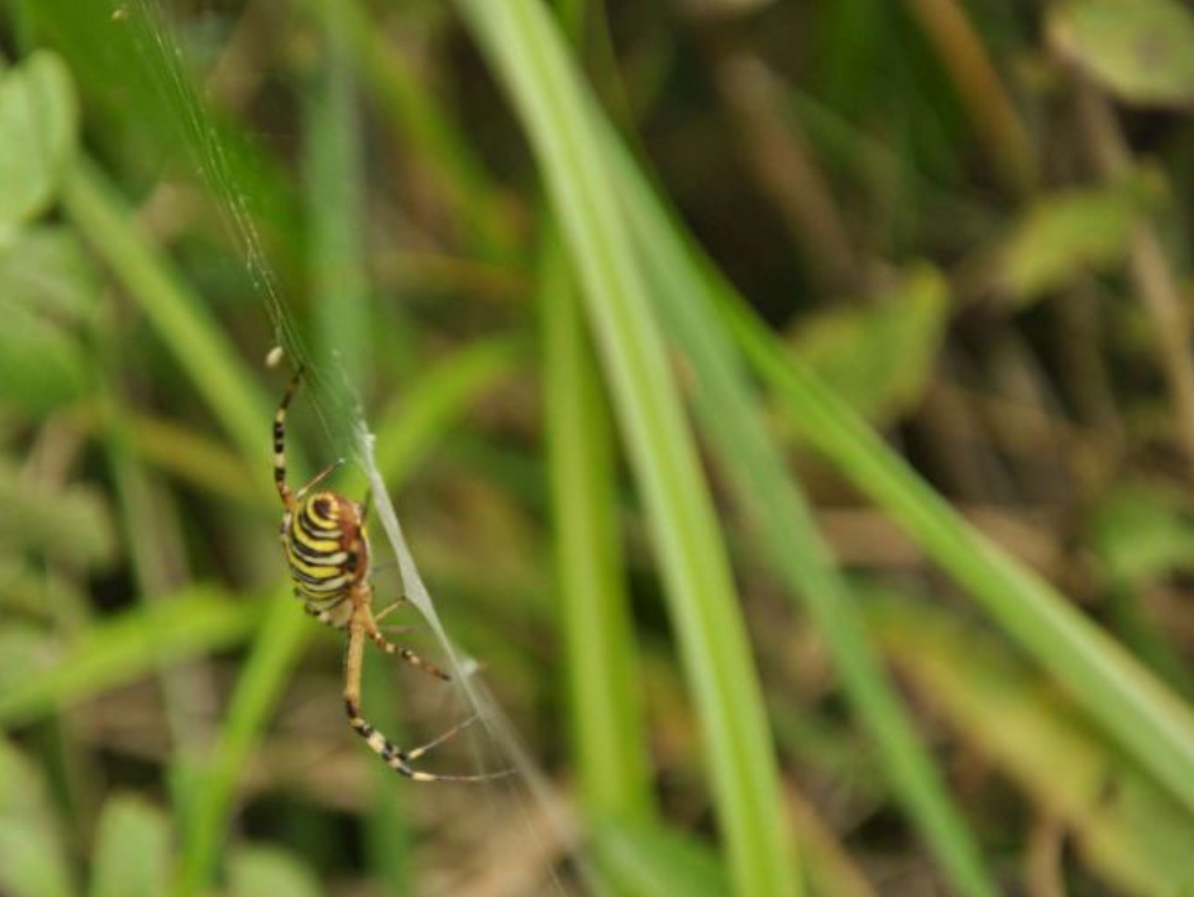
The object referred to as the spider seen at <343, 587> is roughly 43 mm long.
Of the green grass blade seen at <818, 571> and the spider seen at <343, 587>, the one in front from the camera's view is the spider.
